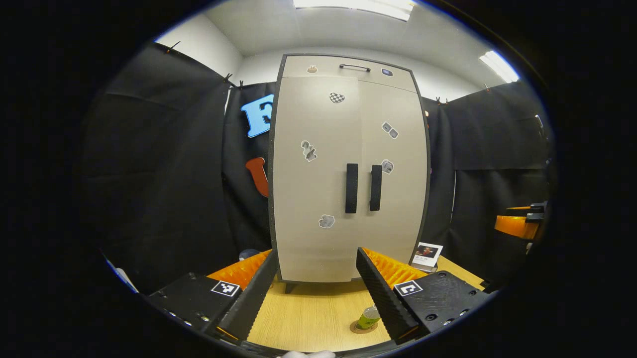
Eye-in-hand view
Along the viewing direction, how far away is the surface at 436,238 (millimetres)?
992 millimetres

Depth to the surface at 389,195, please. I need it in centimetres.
44 centimetres

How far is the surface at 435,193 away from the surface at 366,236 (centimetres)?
91 centimetres

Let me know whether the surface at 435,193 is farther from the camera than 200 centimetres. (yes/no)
no

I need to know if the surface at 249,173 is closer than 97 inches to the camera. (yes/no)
yes

